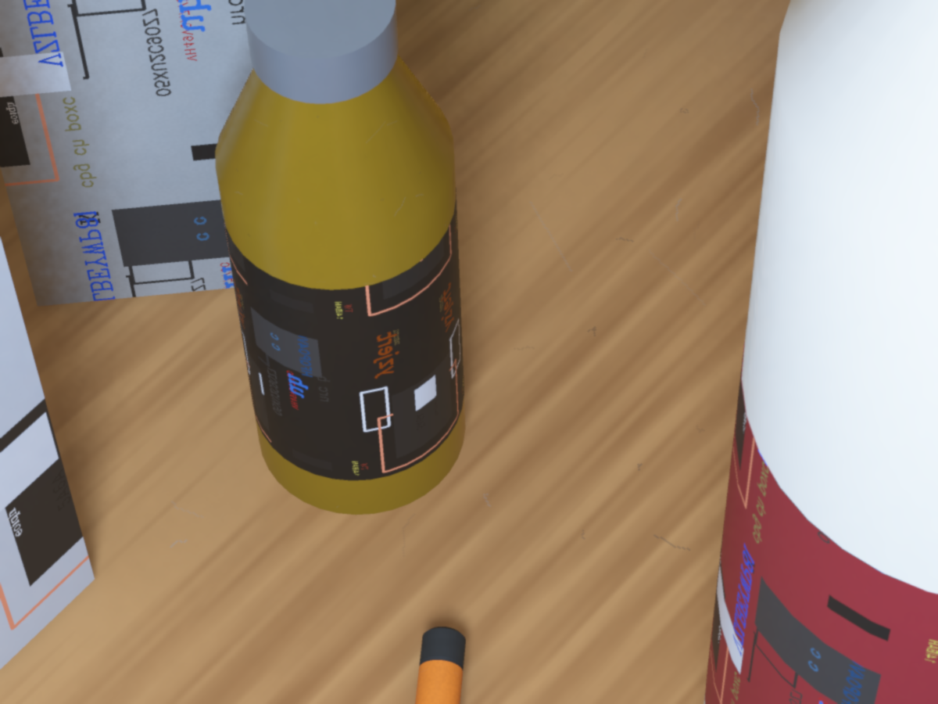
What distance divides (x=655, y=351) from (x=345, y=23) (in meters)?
0.165

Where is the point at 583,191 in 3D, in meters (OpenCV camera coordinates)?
(0.030, -0.042, 0.655)

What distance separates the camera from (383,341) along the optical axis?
544 mm

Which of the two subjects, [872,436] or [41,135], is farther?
[41,135]

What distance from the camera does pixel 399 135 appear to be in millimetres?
509

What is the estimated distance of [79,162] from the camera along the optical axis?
0.593m

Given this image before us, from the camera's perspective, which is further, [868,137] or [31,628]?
[31,628]

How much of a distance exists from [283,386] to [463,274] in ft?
0.301

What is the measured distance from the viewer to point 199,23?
56.0cm

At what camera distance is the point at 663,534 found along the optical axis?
59.2cm

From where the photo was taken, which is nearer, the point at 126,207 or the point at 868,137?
the point at 868,137

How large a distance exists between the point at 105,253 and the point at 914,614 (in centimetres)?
27.6

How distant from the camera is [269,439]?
590 mm

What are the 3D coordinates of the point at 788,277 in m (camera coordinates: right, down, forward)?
(0.048, -0.011, 0.378)

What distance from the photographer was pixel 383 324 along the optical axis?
0.539 metres

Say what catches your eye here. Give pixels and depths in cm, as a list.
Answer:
- bottle [344,256]: 51.7 cm

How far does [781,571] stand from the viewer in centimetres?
43.1
